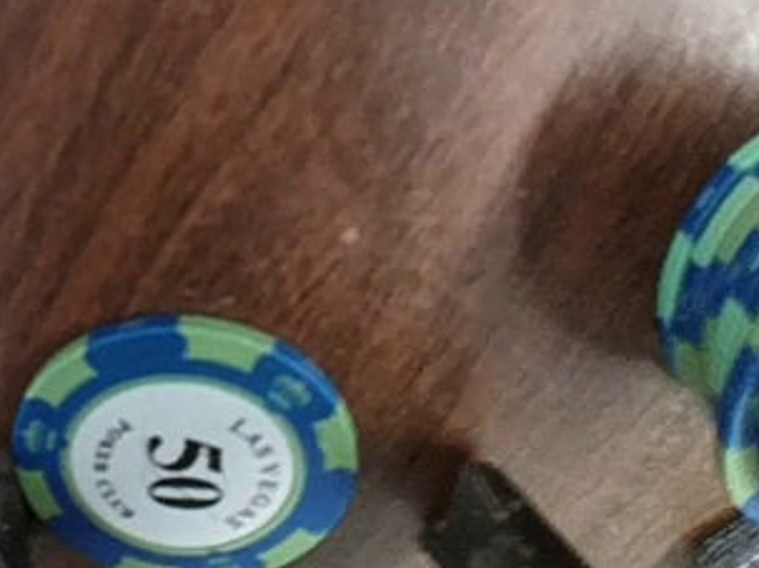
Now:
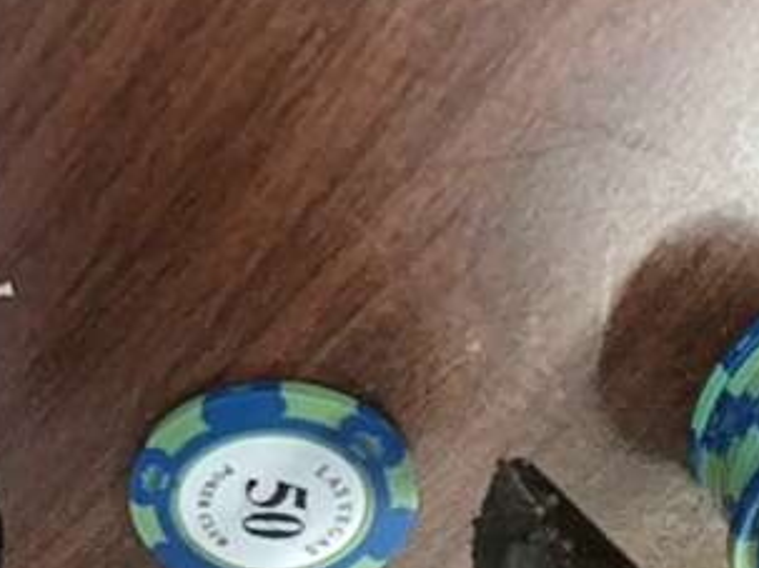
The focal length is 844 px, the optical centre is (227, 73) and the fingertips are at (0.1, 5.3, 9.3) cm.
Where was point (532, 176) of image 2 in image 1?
[382, 3]
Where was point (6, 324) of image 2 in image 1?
out of view
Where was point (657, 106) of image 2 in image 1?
out of view
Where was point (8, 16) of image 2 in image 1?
out of view
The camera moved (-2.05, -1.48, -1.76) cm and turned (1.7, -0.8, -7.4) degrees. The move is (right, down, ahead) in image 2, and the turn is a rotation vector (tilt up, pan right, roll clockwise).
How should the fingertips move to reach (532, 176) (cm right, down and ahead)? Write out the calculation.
Match in image 1: (382, 3)
Lens distortion: too large to triangulate
Depth: about 9.7 cm
Right of the camera: about 3.7 cm
Down from the camera: about 1.3 cm
From the fingertips = (right, down, depth) - fingertips = (3.7, 1.3, 9.7) - (0.1, 5.3, 9.3) = (3.6, -4.0, 0.4) cm
Between the fingers? no
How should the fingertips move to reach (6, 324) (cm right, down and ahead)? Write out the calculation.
Match in image 1: out of view, so can't triangulate
Depth: about 10.5 cm
Right of the camera: about -2.9 cm
Down from the camera: about 3.3 cm
From the fingertips = (right, down, depth) - fingertips = (-2.9, 3.3, 10.5) - (0.1, 5.3, 9.3) = (-3.0, -2.0, 1.2) cm
Between the fingers? no
